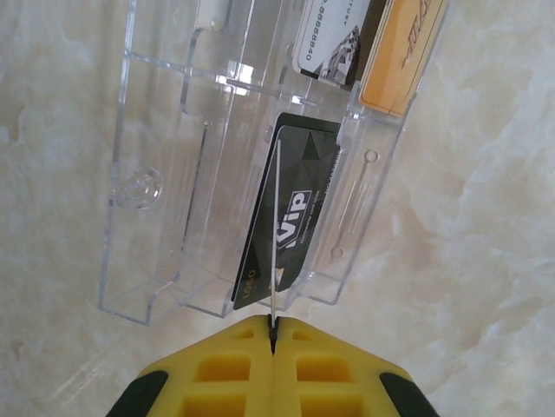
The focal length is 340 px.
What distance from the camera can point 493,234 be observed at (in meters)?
0.186

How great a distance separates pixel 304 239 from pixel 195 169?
90 mm

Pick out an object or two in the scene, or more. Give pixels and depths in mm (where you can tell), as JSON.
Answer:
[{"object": "clear tray", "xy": [165, 156]}, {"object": "whitish card", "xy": [334, 43], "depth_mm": 129}, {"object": "orange-yellow card", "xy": [403, 52], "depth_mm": 148}, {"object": "black card", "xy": [299, 174], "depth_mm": 147}]

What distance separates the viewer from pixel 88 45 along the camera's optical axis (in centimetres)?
21.6

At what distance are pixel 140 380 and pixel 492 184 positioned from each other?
19.0 cm

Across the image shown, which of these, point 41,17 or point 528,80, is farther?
point 41,17

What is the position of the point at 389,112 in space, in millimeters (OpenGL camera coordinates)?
(56, 47, -162)

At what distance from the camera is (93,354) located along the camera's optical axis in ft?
0.952

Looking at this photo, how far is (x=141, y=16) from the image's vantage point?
20.2 centimetres

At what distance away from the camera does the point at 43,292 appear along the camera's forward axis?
0.285 m

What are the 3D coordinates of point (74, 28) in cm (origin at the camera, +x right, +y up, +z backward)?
(-12.6, 11.6, -21.5)

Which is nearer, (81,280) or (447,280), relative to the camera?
(447,280)

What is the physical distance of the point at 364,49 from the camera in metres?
0.142

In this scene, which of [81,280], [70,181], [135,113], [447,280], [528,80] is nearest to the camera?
[528,80]

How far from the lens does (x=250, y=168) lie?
211mm

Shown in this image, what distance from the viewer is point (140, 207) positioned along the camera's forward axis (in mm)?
238

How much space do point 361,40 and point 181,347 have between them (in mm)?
240

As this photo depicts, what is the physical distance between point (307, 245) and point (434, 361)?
120 mm
